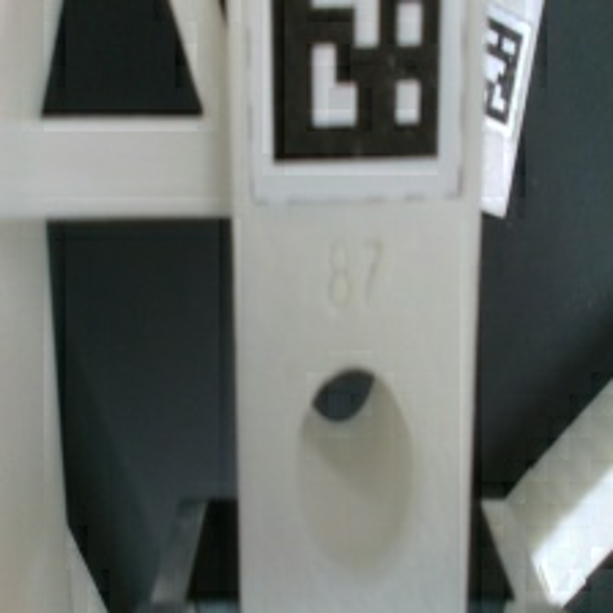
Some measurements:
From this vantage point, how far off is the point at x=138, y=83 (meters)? 0.192 m
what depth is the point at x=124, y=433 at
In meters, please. 0.210 m
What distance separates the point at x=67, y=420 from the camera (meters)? 0.208 m
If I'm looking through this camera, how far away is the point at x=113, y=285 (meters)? 0.202 m
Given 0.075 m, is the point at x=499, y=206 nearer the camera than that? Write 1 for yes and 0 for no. 0
